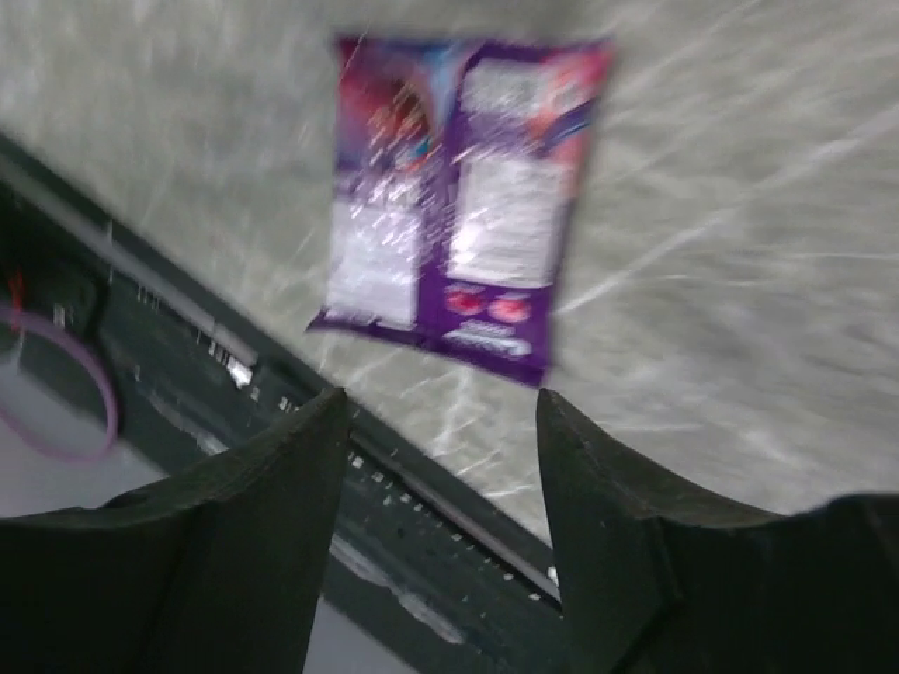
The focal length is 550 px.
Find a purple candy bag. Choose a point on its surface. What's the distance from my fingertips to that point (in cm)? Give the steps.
Where the fingertips would meet: at (440, 402), depth ≈ 14.9 cm
Purple candy bag: at (464, 132), depth ≈ 25.7 cm
Ahead = object depth - fingertip depth = 25.7 - 14.9 = 10.8 cm
Right of the fingertips ≈ 0.7 cm
Down from the fingertips ≈ -11.2 cm
Straight-line distance = sqrt(ahead^2 + right^2 + down^2) = sqrt(10.8^2 + 0.7^2 + (-11.2)^2) = 15.6 cm
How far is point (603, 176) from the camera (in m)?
0.276
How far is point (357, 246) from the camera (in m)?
0.291
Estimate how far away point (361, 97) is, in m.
0.266
